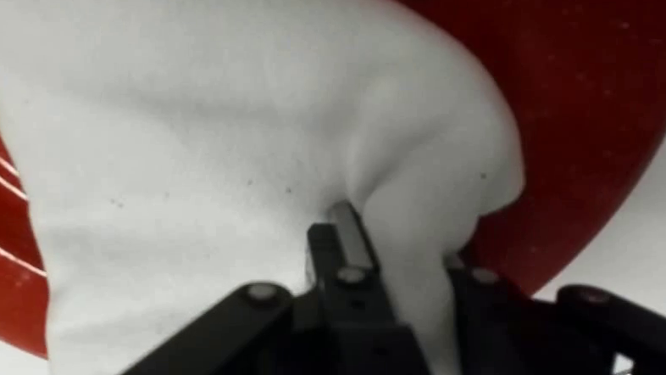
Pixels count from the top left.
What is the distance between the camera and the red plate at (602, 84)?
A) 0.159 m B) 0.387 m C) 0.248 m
A

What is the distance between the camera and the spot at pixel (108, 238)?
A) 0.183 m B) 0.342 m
A

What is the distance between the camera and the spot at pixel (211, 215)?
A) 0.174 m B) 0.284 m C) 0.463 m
A

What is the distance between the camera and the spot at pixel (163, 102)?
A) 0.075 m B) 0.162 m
B

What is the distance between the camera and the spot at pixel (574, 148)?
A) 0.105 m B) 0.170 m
B

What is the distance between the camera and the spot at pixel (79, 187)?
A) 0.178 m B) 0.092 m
A

